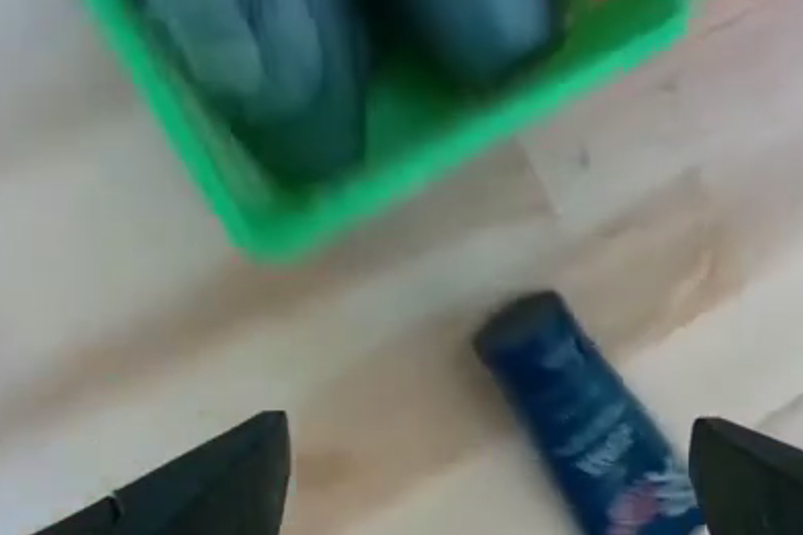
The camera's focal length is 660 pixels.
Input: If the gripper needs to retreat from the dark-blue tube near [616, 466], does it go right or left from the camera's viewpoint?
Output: left
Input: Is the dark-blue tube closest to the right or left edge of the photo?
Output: right
